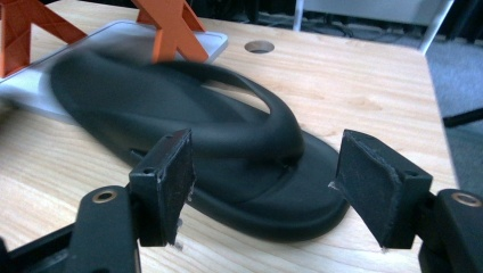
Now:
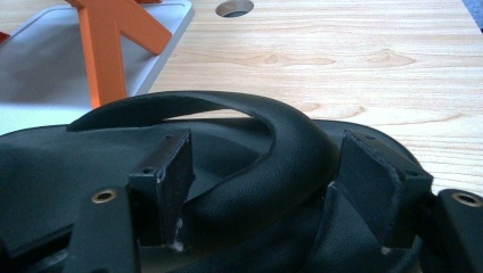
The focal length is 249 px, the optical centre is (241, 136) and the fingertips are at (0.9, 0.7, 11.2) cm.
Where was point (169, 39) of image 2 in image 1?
[205, 59]
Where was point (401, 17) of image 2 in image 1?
[381, 77]
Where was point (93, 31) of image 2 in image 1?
[161, 44]
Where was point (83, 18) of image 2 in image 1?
[158, 36]
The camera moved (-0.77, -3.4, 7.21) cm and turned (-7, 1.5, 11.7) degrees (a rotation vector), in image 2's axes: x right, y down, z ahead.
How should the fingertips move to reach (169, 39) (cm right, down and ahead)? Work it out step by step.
Same point in image 1: (205, 59)
Lens distortion: small
Without the rotation = (205, 59) rotated by (7, -1.5, -11.7) degrees = (178, 34)
Shift in x = 178 − 169 = 9 px, too small to triangulate
Depth ≈ 26.6 cm
Right of the camera = (x − centre x) × depth / focal length = (169 − 241) × 26.6 / 249 = -7.7 cm
Down from the camera = (y − centre y) × depth / focal length = (39 − 136) × 26.6 / 249 = -10.4 cm
Offset = (right, down, depth) − fingertips = (-7.7, -10.4, 26.6) − (0.9, 0.7, 11.2) = (-8.6, -11.1, 15.4) cm
Would closing now pinch that exact spot? no
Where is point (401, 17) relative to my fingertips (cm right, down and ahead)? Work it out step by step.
Same point in image 1: (381, 77)
Lens distortion: small
Without the rotation = (381, 77) rotated by (7, -1.5, -11.7) degrees = (360, 17)
Shift in x = 360 − 401 = -41 px
Pixels from centre = 360 − 241 = 119 px
Depth = (focal length × move right − pixels from centre × move ahead) / shift = (249 × (-0.77) − 119 × 7.21) / (-41) = (-191.73 − 857.99) / (-41) = -1049.72 / (-41) = 25.6 cm
Right of the camera ≈ 16.7 cm
Down from the camera ≈ -12.4 cm
Offset = (right, down, depth) − fingertips = (16.7, -12.4, 25.6) − (0.9, 0.7, 11.2) = (15.8, -13.1, 14.4) cm
Would closing now pinch that exact spot? no
